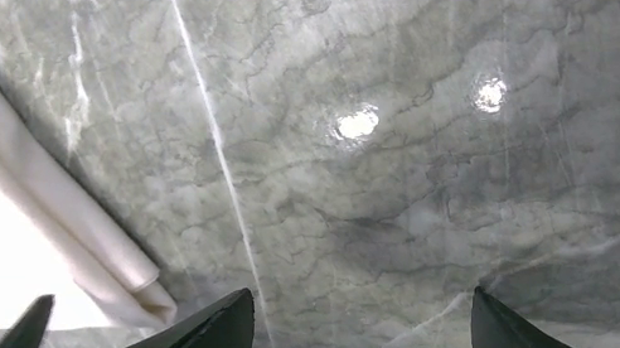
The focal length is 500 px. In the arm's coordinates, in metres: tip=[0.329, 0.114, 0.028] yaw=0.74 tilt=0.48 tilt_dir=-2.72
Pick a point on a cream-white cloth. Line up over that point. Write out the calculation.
Cream-white cloth: pixel (38, 237)
Where the gripper would land: (384, 268)
Offset right in the image ≈ -0.150 m
Offset up in the image ≈ -0.022 m (measured parallel to the ground, though from here the point appears above the landing spot)
Image right, in the arm's axes = (cos(yaw), sin(yaw)) = (cos(0.74), sin(0.74)) = (0.738, 0.674)
Image up, in the arm's axes = (-sin(yaw), cos(yaw)) = (-0.674, 0.738)
Move = offset right × image right + offset up × image up = -0.150 × (0.738, 0.674) + (-0.022) × (-0.674, 0.738) = (-0.096, -0.117) m
Goal = tip + move = (0.329, 0.114) + (-0.096, -0.117) = (0.233, -0.003) m
Length of the move = √((-0.096)² + (-0.117)²) = 0.151 m
Lined up before the move (within 0.02 m)? 0.151 ≥ 0.02, so no
